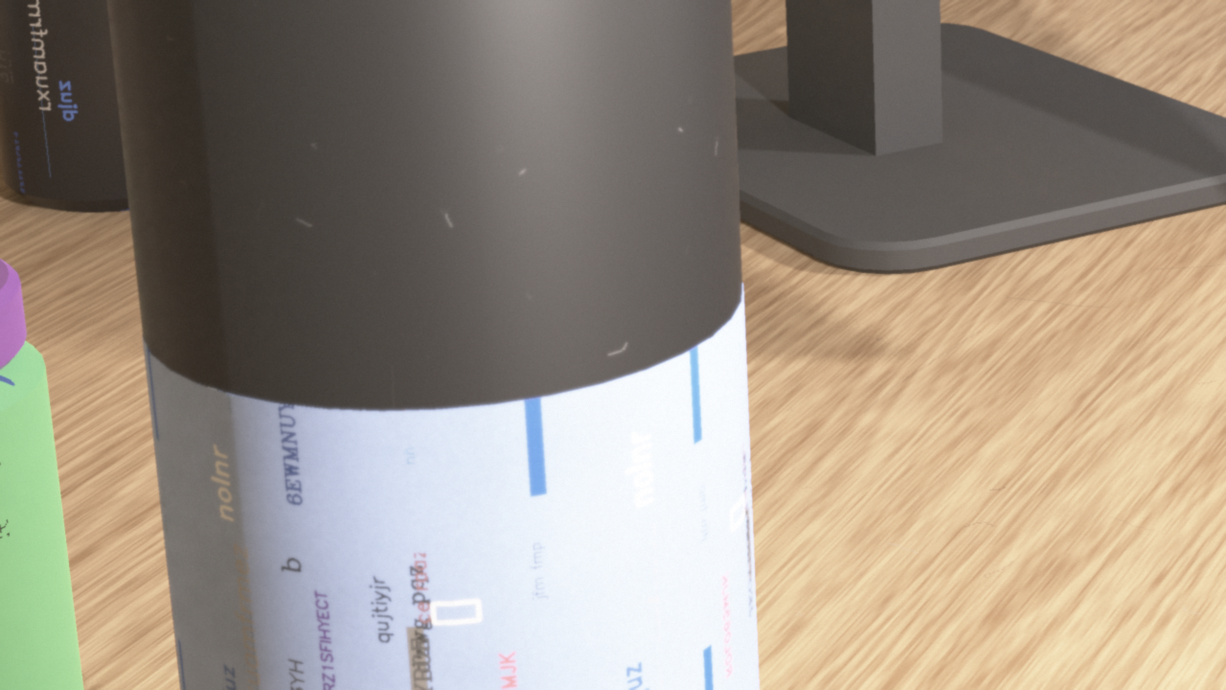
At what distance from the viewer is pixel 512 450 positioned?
43.8cm

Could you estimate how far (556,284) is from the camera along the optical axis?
0.43m

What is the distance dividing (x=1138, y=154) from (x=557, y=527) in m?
0.61

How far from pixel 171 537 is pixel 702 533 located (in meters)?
0.08

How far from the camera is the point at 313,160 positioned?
1.391 ft

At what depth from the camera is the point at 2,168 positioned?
1.06 meters

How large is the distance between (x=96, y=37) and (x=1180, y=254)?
1.132ft

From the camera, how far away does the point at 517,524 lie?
44.1 centimetres

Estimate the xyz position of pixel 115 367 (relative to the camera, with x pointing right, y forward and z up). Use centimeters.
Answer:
(-14.0, 91.1, -0.6)

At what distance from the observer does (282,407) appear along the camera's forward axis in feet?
1.44

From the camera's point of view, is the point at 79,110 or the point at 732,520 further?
the point at 79,110

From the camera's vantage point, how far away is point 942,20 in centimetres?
122.6

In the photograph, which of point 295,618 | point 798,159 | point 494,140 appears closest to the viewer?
point 494,140

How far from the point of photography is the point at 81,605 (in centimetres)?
75.9

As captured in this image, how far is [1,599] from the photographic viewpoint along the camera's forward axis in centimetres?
63.1

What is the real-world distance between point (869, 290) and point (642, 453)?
49.8 cm

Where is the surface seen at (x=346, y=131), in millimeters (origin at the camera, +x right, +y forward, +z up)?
(-35, 422, 28)

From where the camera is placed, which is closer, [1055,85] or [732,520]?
[732,520]

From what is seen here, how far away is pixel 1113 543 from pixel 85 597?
242 millimetres

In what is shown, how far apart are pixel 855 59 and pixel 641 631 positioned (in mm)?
594

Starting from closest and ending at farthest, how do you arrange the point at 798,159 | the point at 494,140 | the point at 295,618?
the point at 494,140 → the point at 295,618 → the point at 798,159

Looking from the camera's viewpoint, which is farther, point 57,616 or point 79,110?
point 79,110

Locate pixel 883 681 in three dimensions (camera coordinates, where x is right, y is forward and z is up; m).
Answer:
(0.058, 0.699, -0.073)
